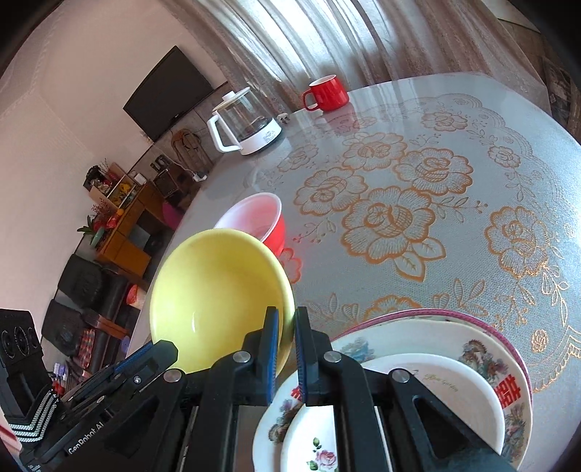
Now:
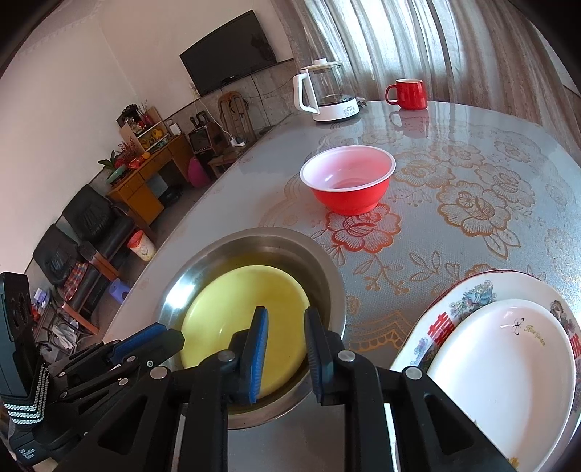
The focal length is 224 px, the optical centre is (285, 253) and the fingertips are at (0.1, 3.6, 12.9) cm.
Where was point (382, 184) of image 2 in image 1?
[275, 233]
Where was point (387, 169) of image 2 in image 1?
[275, 219]
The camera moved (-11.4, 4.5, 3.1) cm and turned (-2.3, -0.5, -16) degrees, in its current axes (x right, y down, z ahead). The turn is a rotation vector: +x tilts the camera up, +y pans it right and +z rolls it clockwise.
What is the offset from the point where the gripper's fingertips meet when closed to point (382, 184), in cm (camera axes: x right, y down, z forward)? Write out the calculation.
Match in image 1: (275, 233)
Lens distortion: too large to triangulate
Depth by eye ≈ 20.9 cm
Right of the camera ≈ 10.0 cm
Down from the camera ≈ -7.1 cm
From the fingertips = (right, down, depth) − fingertips = (10.0, -7.1, 20.9) − (0.1, 3.6, 12.9) = (9.9, -10.7, 8.0) cm
Between the fingers? no
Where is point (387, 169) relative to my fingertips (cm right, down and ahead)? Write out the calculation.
Match in image 1: (275, 219)
Lens distortion: too large to triangulate
Depth by eye ≈ 22.9 cm
Right of the camera ≈ 11.9 cm
Down from the camera ≈ -9.8 cm
From the fingertips = (right, down, depth) − fingertips = (11.9, -9.8, 22.9) − (0.1, 3.6, 12.9) = (11.8, -13.4, 10.0) cm
Between the fingers? no
